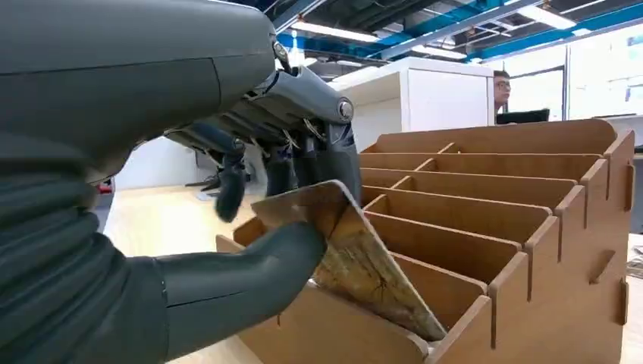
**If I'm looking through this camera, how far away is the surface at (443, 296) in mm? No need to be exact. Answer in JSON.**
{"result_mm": 128}

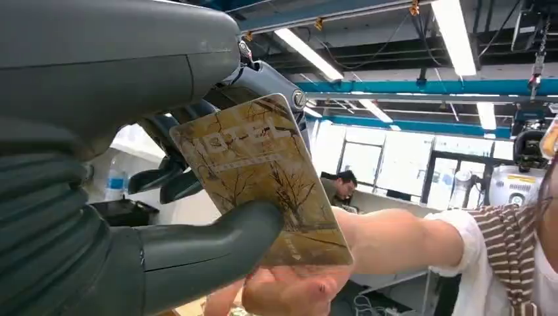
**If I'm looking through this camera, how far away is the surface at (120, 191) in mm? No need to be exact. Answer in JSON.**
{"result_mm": 1190}

